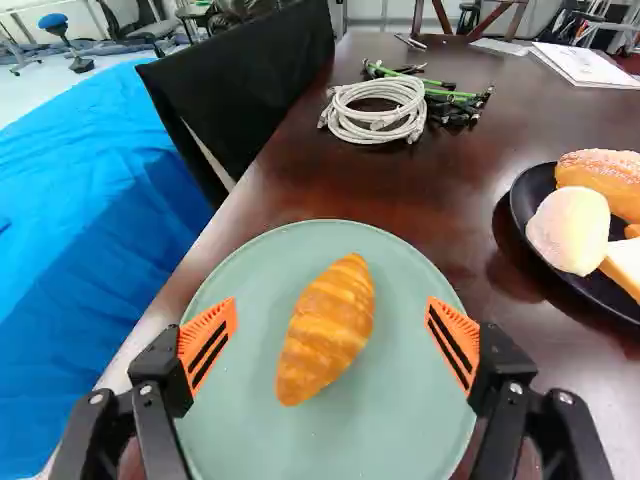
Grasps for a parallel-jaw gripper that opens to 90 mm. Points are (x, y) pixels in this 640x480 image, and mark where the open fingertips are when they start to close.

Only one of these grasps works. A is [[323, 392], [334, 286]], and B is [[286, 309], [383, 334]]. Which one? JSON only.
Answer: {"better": "B", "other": "too_narrow"}

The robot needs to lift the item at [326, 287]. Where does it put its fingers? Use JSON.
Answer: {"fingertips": [[286, 308], [383, 334]]}

